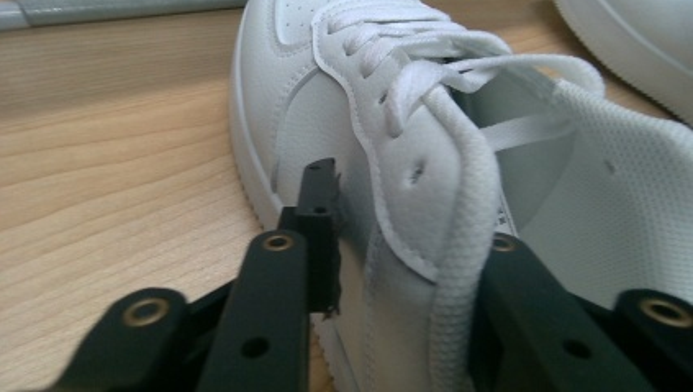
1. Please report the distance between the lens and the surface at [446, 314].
7.0 cm
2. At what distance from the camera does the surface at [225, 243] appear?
14.9 cm
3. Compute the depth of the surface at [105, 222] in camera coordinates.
14.0 cm
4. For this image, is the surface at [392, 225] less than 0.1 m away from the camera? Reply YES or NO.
YES
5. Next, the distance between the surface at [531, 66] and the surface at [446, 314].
7.3 cm
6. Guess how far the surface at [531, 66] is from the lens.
9.9 cm
